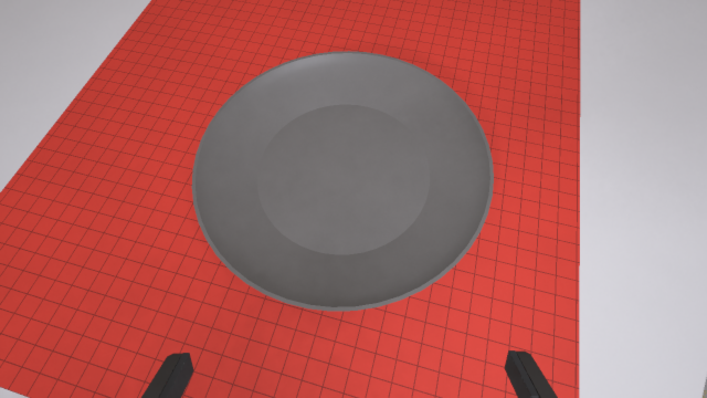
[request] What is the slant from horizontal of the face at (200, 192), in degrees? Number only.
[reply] 36
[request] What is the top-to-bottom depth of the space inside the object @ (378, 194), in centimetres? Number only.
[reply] 2.1
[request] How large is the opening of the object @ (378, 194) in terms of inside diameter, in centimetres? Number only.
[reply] 22.0
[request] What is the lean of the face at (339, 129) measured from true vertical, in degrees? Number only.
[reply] 90
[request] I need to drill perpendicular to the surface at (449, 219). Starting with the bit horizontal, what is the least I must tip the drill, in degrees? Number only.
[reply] 65
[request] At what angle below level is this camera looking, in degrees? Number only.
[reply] 64
